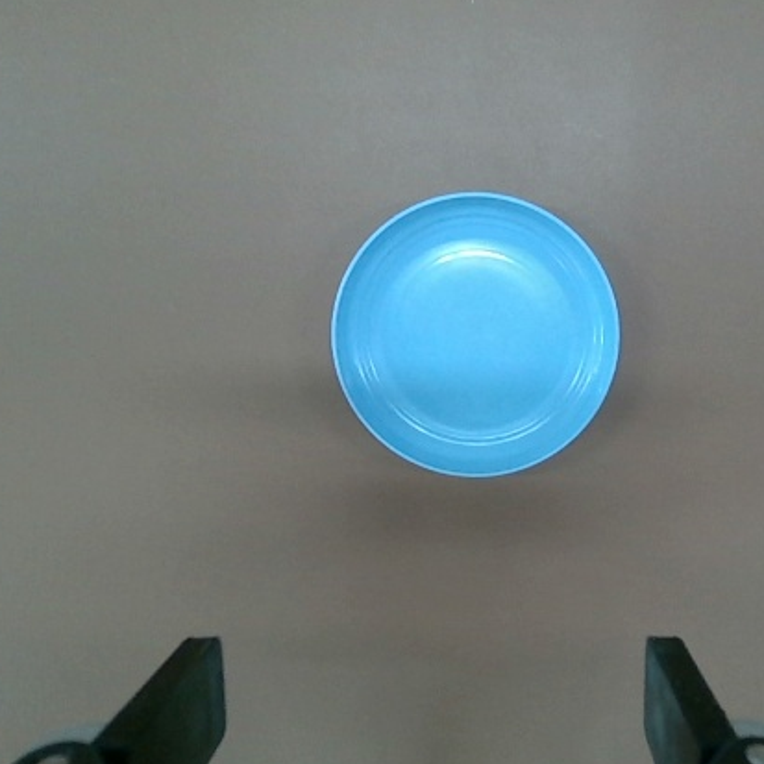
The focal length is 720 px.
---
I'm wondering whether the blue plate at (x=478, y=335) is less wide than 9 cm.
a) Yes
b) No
b
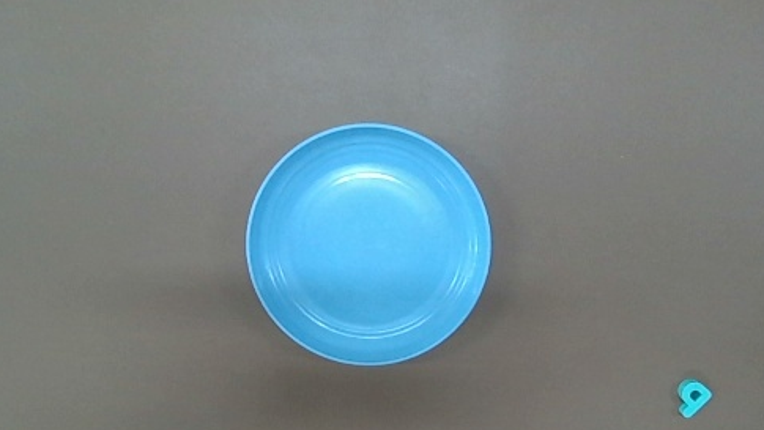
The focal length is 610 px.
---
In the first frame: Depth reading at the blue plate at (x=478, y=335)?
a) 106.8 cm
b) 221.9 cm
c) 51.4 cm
c
